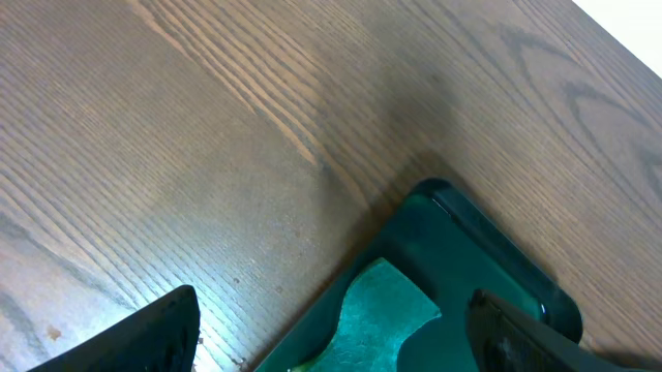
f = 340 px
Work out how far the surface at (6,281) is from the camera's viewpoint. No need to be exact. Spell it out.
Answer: Twenty-five centimetres
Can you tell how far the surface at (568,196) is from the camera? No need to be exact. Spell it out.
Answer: Thirty-four centimetres
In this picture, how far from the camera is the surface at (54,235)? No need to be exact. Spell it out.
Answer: Twenty-six centimetres
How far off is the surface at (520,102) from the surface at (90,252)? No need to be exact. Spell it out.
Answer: Forty-two centimetres
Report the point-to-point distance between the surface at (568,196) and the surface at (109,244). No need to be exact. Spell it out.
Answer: Forty-three centimetres
